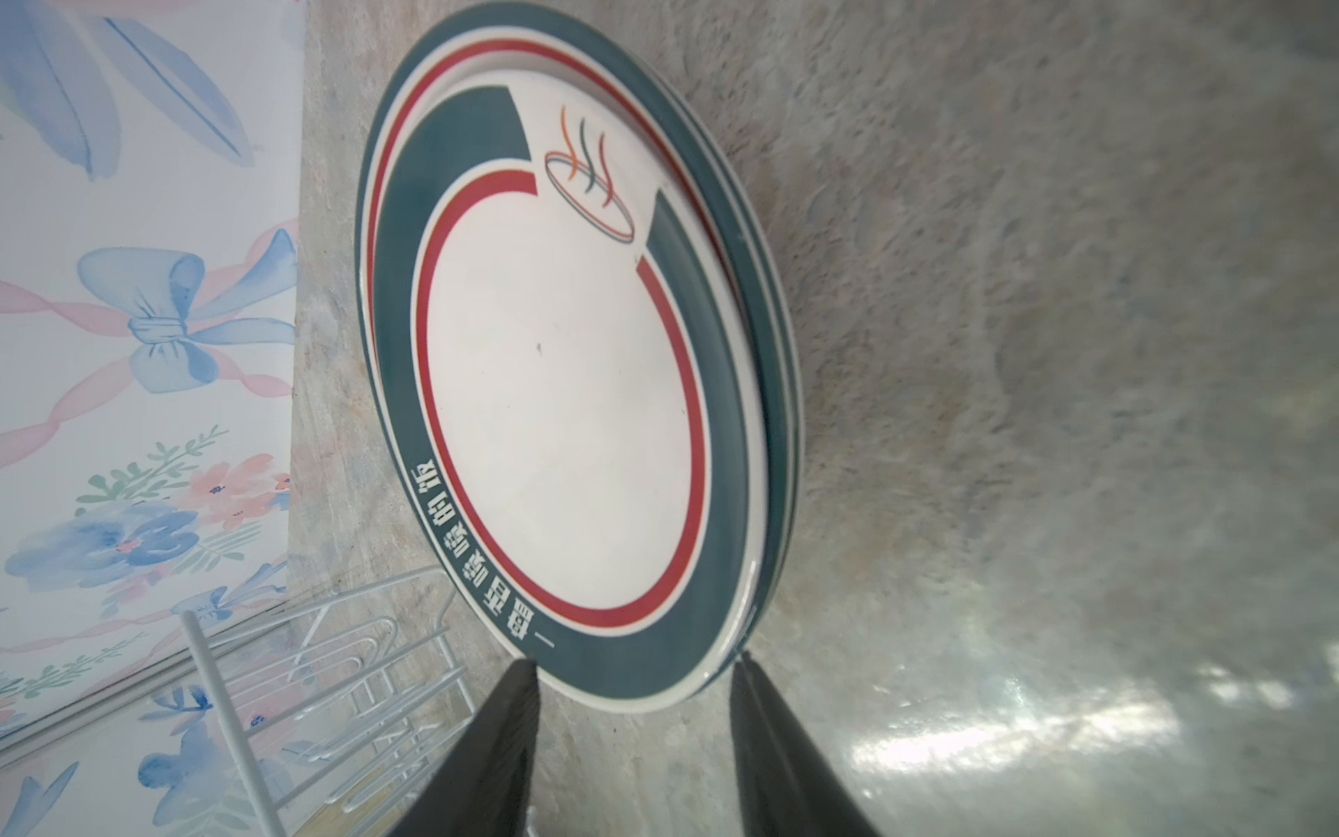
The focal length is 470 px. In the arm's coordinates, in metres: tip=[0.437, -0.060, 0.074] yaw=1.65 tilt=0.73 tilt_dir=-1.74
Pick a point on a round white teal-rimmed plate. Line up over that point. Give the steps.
Round white teal-rimmed plate: pixel (579, 341)
Where the gripper would land: (687, 628)
Error right in the image ≈ -0.050 m
Error up in the image ≈ 0.056 m
Image right, in the arm's axes = (cos(yaw), sin(yaw)) = (cos(1.65), sin(1.65)) = (-0.079, 0.997)
Image up, in the arm's axes = (-sin(yaw), cos(yaw)) = (-0.997, -0.079)
Move = error right * image right + error up * image up = -0.050 * (-0.079, 0.997) + 0.056 * (-0.997, -0.079) = (-0.052, -0.054) m
Target = tip + move = (0.437, -0.060) + (-0.052, -0.054) = (0.385, -0.114) m
Distance to move = sqrt((-0.052)^2 + (-0.054)^2) = 0.075 m
Lined up before the move (within 0.02 m)? 0.075 >= 0.02, so no
